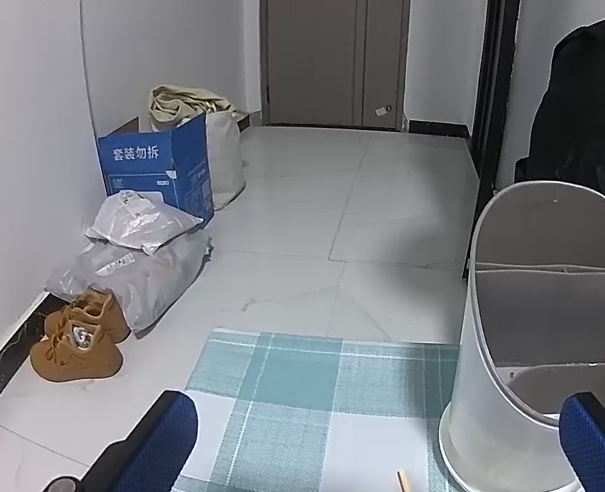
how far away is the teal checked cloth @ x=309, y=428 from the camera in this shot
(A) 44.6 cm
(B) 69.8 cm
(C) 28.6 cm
C
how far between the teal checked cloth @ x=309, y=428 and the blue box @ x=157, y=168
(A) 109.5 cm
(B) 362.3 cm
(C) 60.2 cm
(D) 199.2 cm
A
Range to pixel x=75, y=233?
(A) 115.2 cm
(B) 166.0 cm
A
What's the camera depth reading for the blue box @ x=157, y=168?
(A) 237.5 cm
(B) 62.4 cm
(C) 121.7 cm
C
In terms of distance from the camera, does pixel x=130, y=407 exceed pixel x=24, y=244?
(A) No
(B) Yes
A
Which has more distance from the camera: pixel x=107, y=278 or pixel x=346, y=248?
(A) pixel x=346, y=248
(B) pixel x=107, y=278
A
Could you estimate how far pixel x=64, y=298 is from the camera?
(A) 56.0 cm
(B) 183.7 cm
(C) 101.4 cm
C
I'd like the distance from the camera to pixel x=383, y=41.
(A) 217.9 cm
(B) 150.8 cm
A
